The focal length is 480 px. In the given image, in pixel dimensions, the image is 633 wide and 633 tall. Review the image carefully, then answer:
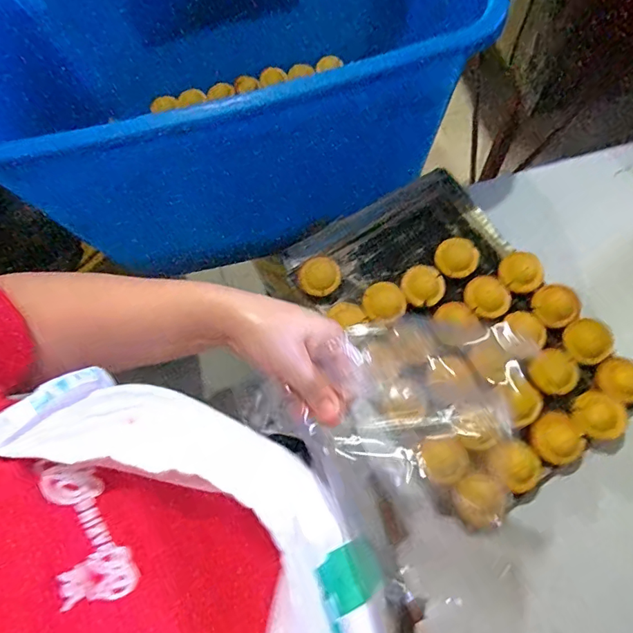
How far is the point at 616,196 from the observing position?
79.9 centimetres

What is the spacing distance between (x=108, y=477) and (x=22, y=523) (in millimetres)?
42

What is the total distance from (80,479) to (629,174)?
931 mm

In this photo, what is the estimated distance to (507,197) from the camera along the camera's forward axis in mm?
806

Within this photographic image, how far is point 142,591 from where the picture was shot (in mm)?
227

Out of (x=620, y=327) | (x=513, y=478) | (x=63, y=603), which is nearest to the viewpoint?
(x=63, y=603)

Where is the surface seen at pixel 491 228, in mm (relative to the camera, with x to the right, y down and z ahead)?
(287, -145, 789)

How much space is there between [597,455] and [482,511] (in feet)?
0.607

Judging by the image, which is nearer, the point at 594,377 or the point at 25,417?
the point at 25,417

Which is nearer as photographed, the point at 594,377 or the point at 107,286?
the point at 107,286

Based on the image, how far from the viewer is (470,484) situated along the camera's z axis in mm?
639

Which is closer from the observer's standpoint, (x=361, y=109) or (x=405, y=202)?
(x=361, y=109)

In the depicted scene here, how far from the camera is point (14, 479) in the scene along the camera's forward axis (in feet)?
0.691

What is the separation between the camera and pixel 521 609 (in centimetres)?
62.0

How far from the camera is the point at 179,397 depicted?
1.123 feet

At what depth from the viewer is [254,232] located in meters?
0.745

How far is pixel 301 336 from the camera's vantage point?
0.388m

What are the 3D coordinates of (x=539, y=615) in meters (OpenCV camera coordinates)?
(0.279, 0.373, 0.619)

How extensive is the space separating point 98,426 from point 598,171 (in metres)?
0.872

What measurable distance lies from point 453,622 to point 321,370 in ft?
1.470

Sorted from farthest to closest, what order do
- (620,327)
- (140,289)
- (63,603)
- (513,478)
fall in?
(620,327), (513,478), (140,289), (63,603)

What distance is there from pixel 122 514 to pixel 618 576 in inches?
26.57

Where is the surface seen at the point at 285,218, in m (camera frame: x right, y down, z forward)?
(-0.048, -0.152, 0.745)
